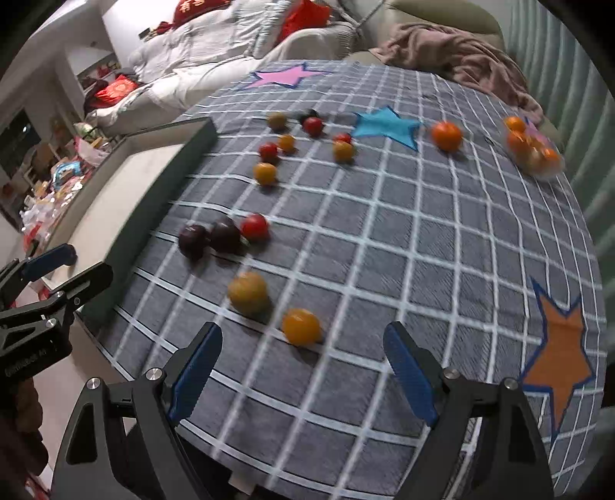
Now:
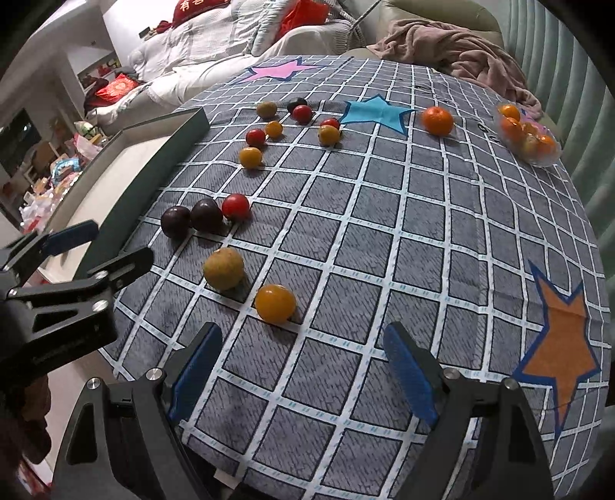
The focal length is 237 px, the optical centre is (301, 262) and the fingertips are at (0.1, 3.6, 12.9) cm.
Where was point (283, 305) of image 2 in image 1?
[308, 329]
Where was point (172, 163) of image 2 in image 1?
[181, 174]
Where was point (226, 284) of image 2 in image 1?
[252, 308]
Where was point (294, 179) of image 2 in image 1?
[311, 197]
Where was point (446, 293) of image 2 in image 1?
[455, 312]
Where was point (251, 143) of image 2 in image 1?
[265, 158]
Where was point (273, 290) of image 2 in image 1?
[299, 315]
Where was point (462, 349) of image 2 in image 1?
[470, 364]
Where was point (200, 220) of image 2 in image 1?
[219, 240]
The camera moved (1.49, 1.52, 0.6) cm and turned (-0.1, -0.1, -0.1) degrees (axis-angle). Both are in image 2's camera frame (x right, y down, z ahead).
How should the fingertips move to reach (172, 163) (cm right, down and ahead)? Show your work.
In image 1: (181, 174)
Lens distortion: too large to triangulate
Depth ~ 24.0 cm
Right of the camera ~ -15.8 cm
Down from the camera ~ -12.2 cm
From the fingertips = (right, down, depth) - fingertips = (-15.8, -12.2, 24.0) - (0.1, 3.6, 12.9) = (-15.9, -15.8, 11.1) cm
Would closing now pinch that exact spot? no
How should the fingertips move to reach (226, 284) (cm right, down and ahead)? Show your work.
In image 1: (252, 308)
Lens distortion: too large to triangulate
Depth ~ 14.0 cm
Right of the camera ~ -4.6 cm
Down from the camera ~ 1.3 cm
From the fingertips = (right, down, depth) - fingertips = (-4.6, 1.3, 14.0) - (0.1, 3.6, 12.9) = (-4.7, -2.3, 1.1) cm
Would closing now pinch that exact spot? no
